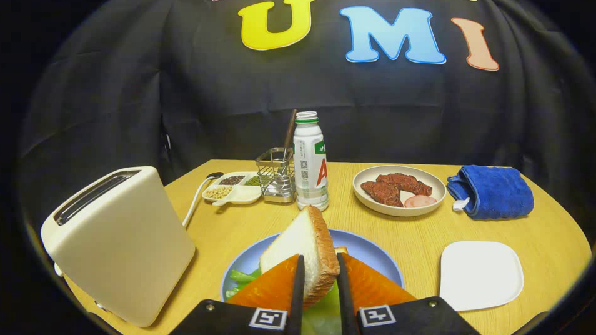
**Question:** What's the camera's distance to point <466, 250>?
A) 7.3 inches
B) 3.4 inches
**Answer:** A) 7.3 inches

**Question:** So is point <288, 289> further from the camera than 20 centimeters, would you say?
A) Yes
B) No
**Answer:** B) No

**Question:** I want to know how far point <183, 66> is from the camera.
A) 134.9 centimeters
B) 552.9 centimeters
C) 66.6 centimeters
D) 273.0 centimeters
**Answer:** C) 66.6 centimeters

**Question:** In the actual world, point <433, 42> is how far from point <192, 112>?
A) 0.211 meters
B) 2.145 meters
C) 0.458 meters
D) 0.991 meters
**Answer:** D) 0.991 meters

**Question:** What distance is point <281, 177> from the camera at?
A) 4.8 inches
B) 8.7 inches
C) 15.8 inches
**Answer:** C) 15.8 inches

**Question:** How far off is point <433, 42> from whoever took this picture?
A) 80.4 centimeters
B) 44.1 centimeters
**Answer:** B) 44.1 centimeters

